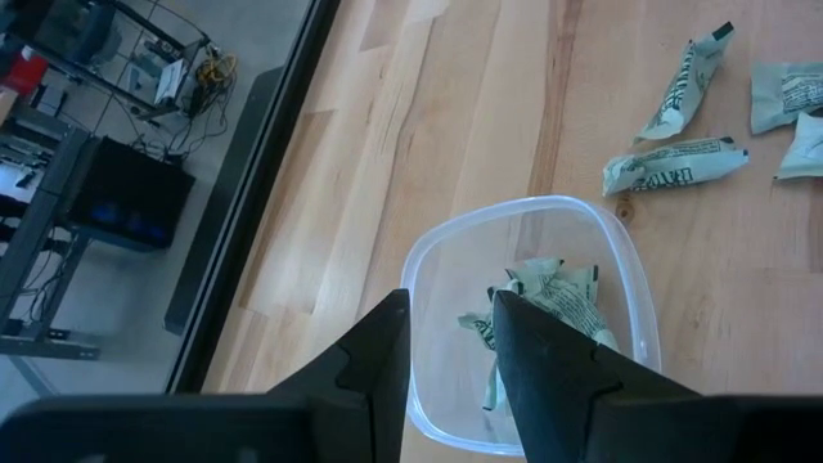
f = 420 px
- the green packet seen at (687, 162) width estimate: 1.7 cm
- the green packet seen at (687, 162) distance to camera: 16.7 cm
